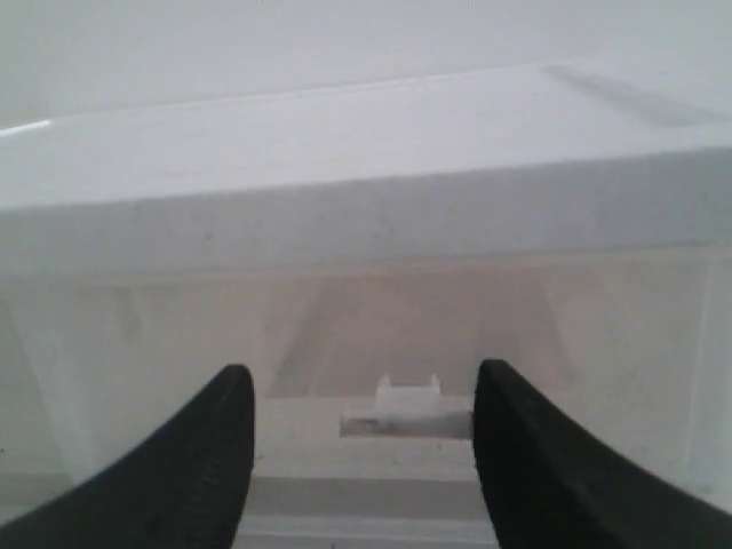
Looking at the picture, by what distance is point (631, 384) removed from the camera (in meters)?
0.140

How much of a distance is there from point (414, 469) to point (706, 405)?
0.074 meters

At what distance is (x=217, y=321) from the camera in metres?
0.144

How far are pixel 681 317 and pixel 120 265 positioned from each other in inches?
5.01

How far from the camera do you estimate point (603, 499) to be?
6.9cm

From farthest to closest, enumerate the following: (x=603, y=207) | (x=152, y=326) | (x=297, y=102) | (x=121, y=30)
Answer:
(x=121, y=30)
(x=297, y=102)
(x=152, y=326)
(x=603, y=207)

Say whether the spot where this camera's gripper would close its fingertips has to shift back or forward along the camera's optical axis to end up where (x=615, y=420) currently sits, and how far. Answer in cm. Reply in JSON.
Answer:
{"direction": "forward", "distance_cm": 2.5}

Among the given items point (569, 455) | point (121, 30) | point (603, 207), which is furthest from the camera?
point (121, 30)

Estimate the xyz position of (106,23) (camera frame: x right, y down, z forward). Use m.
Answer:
(-0.164, -0.146, 0.363)

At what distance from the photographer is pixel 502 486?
89 millimetres

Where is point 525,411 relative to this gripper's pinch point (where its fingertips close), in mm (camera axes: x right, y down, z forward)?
(27, -6, -26)

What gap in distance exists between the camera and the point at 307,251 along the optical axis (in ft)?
0.386

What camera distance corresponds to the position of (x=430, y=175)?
10.9 centimetres

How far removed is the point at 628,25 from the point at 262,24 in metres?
0.210

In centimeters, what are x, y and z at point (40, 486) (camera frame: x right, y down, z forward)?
(-9.5, 6.9, 16.7)

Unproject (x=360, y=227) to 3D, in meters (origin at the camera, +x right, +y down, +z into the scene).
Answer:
(-0.001, -0.005, 0.114)

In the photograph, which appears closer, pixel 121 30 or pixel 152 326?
pixel 152 326

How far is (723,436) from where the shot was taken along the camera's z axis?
14.2 cm

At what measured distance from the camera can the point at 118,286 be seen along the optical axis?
0.136 metres

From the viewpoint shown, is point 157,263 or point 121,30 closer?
point 157,263

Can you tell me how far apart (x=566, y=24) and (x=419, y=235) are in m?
0.259

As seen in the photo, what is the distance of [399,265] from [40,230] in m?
0.080

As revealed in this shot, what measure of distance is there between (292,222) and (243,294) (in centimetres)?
3.2

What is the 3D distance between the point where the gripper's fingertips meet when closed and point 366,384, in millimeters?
26

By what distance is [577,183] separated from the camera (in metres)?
0.105

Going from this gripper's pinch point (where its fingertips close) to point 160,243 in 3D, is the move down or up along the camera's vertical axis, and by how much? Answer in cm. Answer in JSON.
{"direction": "up", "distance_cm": 3.4}

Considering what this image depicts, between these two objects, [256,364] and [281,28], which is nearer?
[256,364]
